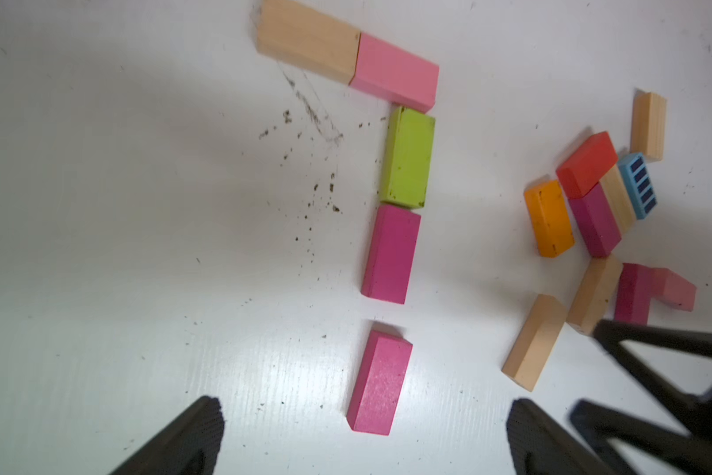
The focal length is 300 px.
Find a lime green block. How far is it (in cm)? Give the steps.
Position in the image: (407, 157)
Edge pixels: (400, 206), (414, 110)
Size in the image = sqrt((414 - 400)^2 + (206 - 110)^2) = 97 px
True size ≈ 6.3 cm
Distance = focal length * true size / size in the image = 300 * 6.3 / 97 = 19.5 cm
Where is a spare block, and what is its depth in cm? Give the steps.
Position in the image: (587, 164)
Edge pixels: (574, 151), (601, 178)
Size in the image = sqrt((601 - 574)^2 + (178 - 151)^2) = 38 px
True size ≈ 3.4 cm
Distance = focal length * true size / size in the image = 300 * 3.4 / 38 = 26.8 cm
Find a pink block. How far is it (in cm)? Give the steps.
Position in the image: (396, 72)
Edge pixels: (357, 59), (436, 89)
Size in the image = sqrt((436 - 357)^2 + (89 - 59)^2) = 85 px
True size ≈ 5.8 cm
Distance = focal length * true size / size in the image = 300 * 5.8 / 85 = 20.5 cm
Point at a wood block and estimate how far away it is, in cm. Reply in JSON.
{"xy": [306, 38], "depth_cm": 17.8}
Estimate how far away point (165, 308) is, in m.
0.167
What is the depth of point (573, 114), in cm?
27.6
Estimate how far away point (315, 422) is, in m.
0.197
